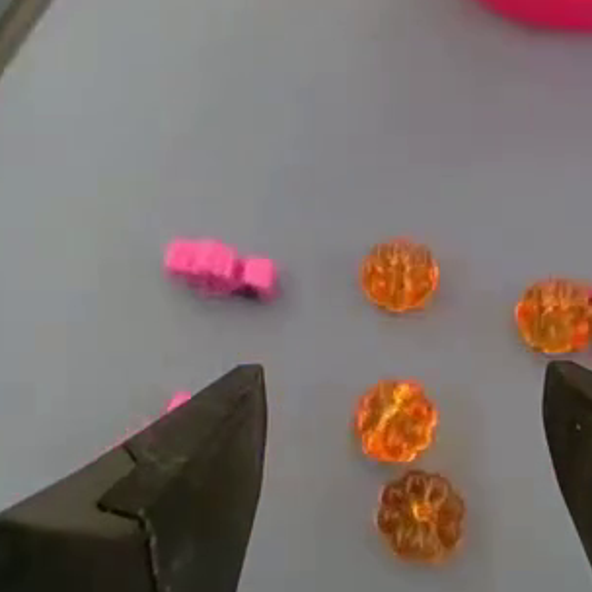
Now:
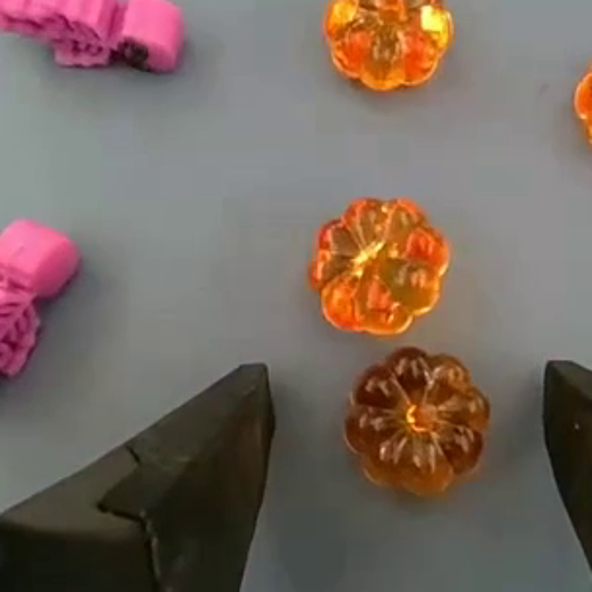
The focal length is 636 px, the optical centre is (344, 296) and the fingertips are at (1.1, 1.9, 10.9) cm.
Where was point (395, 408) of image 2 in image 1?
[406, 506]
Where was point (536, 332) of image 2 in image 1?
[493, 463]
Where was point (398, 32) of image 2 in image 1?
[405, 277]
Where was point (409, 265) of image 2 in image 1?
[413, 420]
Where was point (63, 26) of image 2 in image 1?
[209, 277]
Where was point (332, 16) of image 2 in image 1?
[365, 268]
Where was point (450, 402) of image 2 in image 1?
[441, 502]
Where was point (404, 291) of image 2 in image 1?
[409, 436]
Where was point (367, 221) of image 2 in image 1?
[388, 392]
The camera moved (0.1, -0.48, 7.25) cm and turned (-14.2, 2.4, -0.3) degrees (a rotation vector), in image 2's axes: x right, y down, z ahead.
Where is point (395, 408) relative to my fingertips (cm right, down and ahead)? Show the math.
Same point in image 1: (406, 506)
Lens distortion: small
Without the rotation = (406, 506) rotated by (14.2, -2.4, 0.3) degrees = (376, 341)
Parallax in y = 341 - 408 = -67 px
Pixels from centre = 341 - 296 = 45 px
Depth = (focal length * move down - pixels from centre * move ahead) / parallax = (636 * (-0.48) - 45 * 7.25) / (-67) = (-305.28 - 326.25) / (-67) = -631.53 / (-67) = 9.4 cm
Right of the camera = (x - centre x) * depth / focal length = (395 - 344) * 9.4 / 636 = 0.8 cm
Down from the camera = (y - centre y) * depth / focal length = (408 - 296) * 9.4 / 636 = 1.7 cm
From the fingertips = (right, down, depth) - fingertips = (0.8, 1.7, 9.4) - (1.1, 1.9, 10.9) = (-0.3, -0.2, -1.5) cm
If I closed now, would that point be between the fingertips? yes
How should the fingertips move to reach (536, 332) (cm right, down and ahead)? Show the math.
Same point in image 1: (493, 463)
Lens distortion: small
Without the rotation = (493, 463) rotated by (14.2, -2.4, 0.3) degrees = (460, 302)
Parallax in x = 460 - 536 = -76 px
Pixels from centre = 460 - 344 = 116 px
Depth = (focal length * move right - pixels from centre * move ahead) / parallax = (636 * 0.1 - 116 * 7.25) / (-76) = (63.6 - 841) / (-76) = -777.4 / (-76) = 10.2 cm
Right of the camera = (x - centre x) * depth / focal length = (536 - 344) * 10.2 / 636 = 3.1 cm
Down from the camera = (y - centre y) * depth / focal length = (332 - 296) * 10.2 / 636 = 0.6 cm
From the fingertips = (right, down, depth) - fingertips = (3.1, 0.6, 10.2) - (1.1, 1.9, 10.9) = (2.0, -1.3, -0.7) cm
If I closed now, would that point be between the fingertips? maybe
